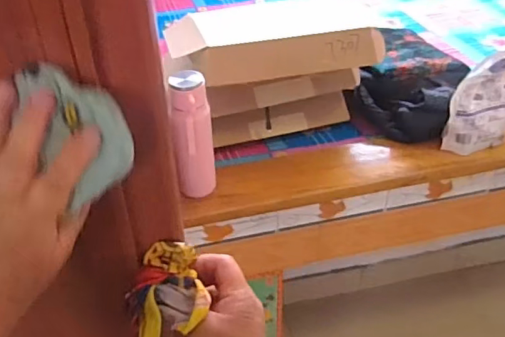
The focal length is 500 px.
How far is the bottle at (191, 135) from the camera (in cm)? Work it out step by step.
Endpoints: (185, 70), (199, 198)
Physical size: about 25.2 cm
Size in the image = sqrt((199 - 185)^2 + (198 - 70)^2) = 129 px
Depth = focal length * physical size / size in the image = 500 * 25.2 / 129 = 97.7 cm
